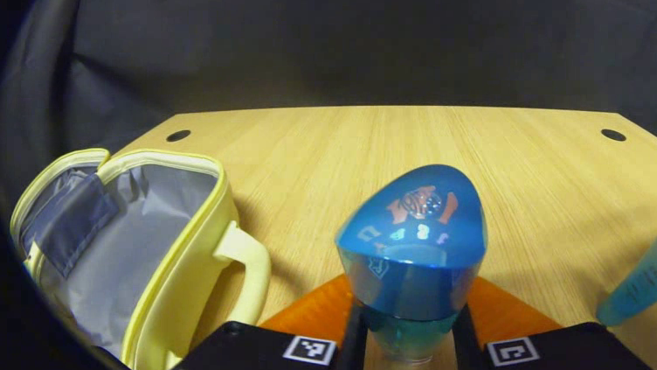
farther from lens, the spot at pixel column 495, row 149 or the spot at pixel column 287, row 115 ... the spot at pixel column 287, row 115
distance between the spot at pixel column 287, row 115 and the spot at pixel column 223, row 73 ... 187mm
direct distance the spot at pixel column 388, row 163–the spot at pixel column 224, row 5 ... 468mm
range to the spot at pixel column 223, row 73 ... 524mm
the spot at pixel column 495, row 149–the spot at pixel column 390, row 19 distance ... 296mm
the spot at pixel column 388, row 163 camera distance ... 350mm
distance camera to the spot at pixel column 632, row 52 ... 247mm
